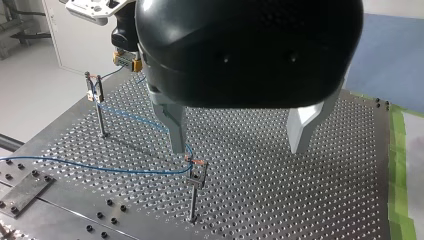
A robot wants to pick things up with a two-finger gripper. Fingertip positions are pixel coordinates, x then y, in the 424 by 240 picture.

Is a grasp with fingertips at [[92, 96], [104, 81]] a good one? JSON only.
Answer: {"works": true}

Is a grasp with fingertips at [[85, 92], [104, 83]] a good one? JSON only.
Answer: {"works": true}

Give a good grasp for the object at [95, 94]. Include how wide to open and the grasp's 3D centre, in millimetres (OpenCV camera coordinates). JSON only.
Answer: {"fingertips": [[84, 82], [105, 92]], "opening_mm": 59, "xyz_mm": [-249, -82, 635]}

